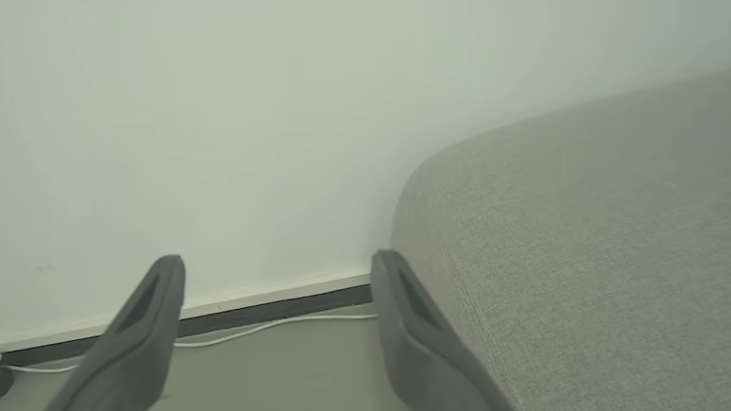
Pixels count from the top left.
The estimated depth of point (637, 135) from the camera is 41.4 centimetres.
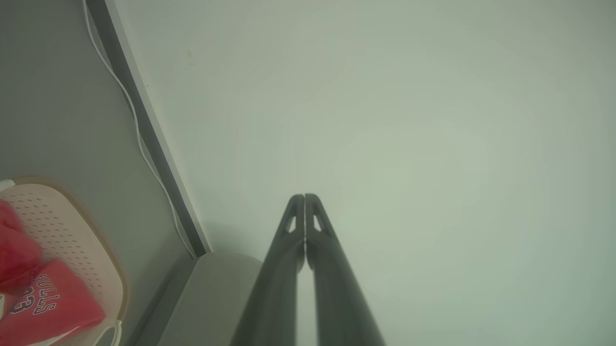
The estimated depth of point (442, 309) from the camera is 102.8 centimetres.
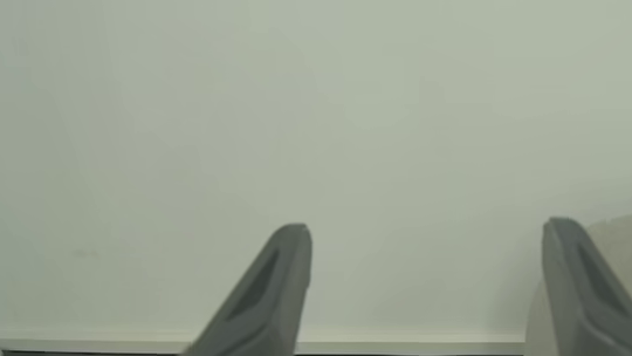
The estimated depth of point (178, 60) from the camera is 64.5 centimetres.
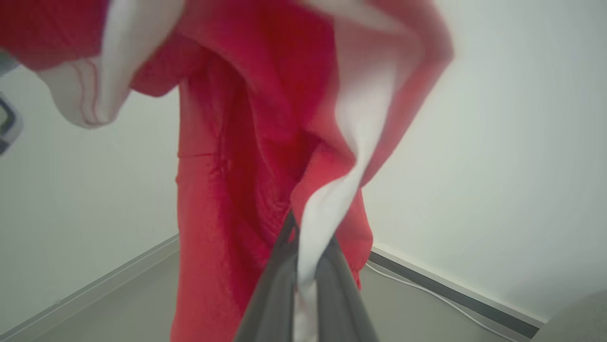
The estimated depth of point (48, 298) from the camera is 55.5 centimetres.
